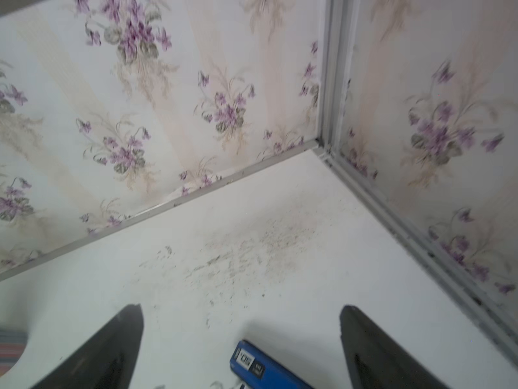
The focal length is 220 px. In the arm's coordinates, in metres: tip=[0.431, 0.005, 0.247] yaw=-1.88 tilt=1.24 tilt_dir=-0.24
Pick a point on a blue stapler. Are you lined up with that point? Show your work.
Blue stapler: pixel (259, 367)
Where the gripper would land, going straight down: (272, 385)
Error right in the picture: about -0.012 m
Error up in the picture: about 0.014 m
Picture right, in the arm's axes = (cos(yaw), sin(yaw)) = (cos(-1.88), sin(-1.88)) = (-0.304, -0.953)
Picture up, in the arm's axes = (-sin(yaw), cos(yaw)) = (0.953, -0.304)
Move = error right * picture right + error up * picture up = -0.012 * (-0.304, -0.953) + 0.014 * (0.953, -0.304) = (0.017, 0.007) m
New position = tip + move = (0.431, 0.005) + (0.017, 0.007) = (0.448, 0.012) m
Distance to move = sqrt(0.017^2 + 0.007^2) = 0.018 m
Lined up (within 0.02 m)? 0.018 < 0.02, so yes
